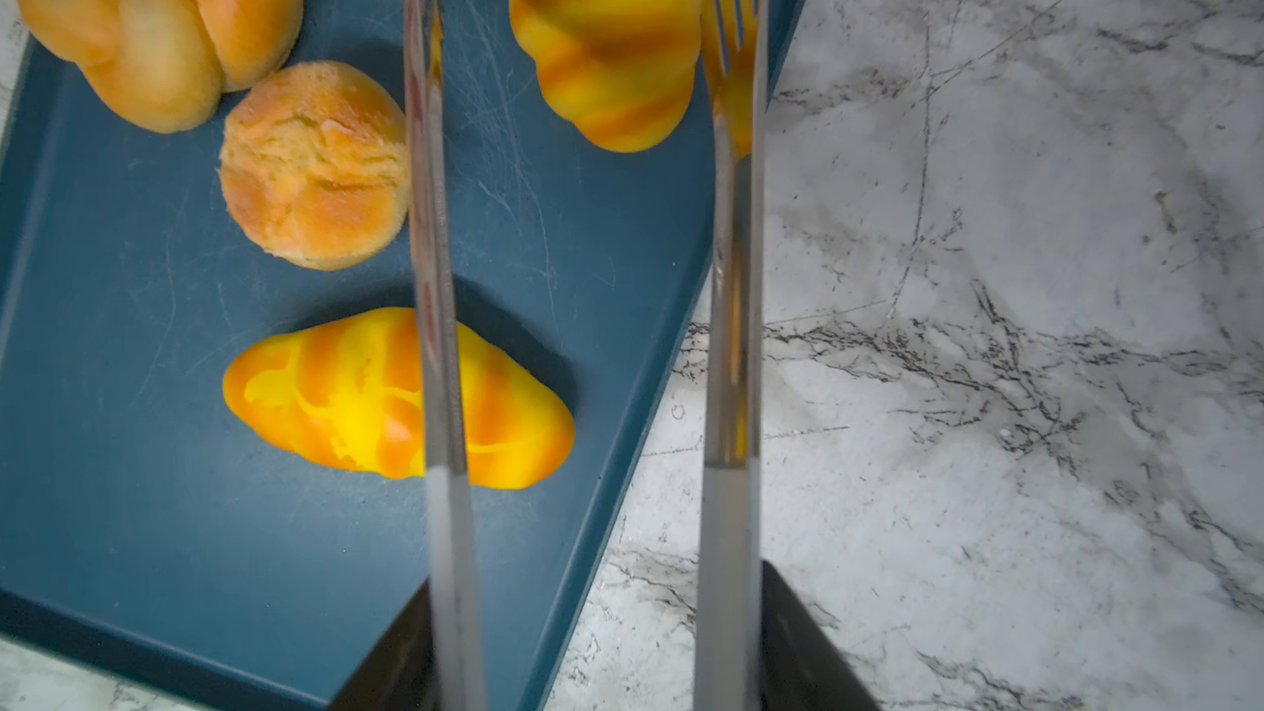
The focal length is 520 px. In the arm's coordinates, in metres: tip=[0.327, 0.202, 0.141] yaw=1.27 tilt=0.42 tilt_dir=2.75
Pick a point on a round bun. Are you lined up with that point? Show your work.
Round bun: pixel (317, 177)
Spot straight below the gripper: (589, 420)
Error right in the picture ≈ -0.091 m
Error up in the picture ≈ 0.087 m
Picture right, in the arm's axes = (cos(yaw), sin(yaw)) = (cos(1.27), sin(1.27)) = (0.296, 0.955)
Picture up, in the arm's axes = (-sin(yaw), cos(yaw)) = (-0.955, 0.296)
Move = error right × picture right + error up × picture up = -0.091 × (0.296, 0.955) + 0.087 × (-0.955, 0.296) = (-0.110, -0.061) m
Goal = tip + move = (0.327, 0.202) + (-0.110, -0.061) = (0.217, 0.141) m
Distance to move = √((-0.110)² + (-0.061)²) = 0.126 m
Lined up (within 0.02 m)? 0.126 ≥ 0.02, so no
